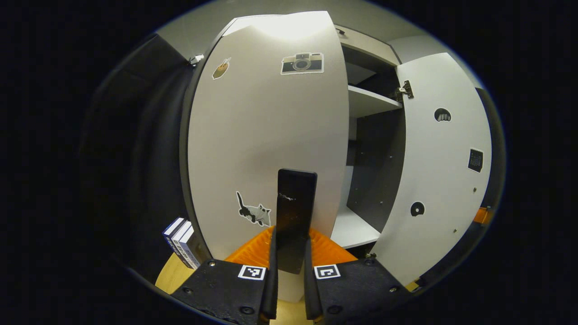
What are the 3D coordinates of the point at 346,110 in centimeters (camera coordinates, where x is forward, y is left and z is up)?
(13.1, -5.8, 6.2)

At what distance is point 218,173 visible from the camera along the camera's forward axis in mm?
193

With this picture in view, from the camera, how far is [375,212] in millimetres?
399

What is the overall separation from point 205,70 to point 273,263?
337 millimetres

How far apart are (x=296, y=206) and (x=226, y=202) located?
135mm

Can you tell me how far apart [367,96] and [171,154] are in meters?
1.00

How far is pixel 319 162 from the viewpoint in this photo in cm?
14.1

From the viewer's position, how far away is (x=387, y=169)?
0.37 meters

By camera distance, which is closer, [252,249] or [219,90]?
[252,249]

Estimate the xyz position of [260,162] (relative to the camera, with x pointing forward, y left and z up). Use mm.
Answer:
(165, 34, 2)

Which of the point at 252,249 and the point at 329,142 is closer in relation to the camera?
the point at 252,249

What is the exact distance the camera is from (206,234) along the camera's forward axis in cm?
23.6

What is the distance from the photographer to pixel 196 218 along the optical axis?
0.23 metres

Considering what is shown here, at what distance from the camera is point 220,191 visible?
19.7 centimetres

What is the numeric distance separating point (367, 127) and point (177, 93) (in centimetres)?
109.3

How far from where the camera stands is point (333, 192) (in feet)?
0.45

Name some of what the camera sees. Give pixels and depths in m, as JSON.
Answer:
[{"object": "white shoe cabinet", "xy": [370, 101], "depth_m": 0.309}]

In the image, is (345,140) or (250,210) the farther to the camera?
(250,210)
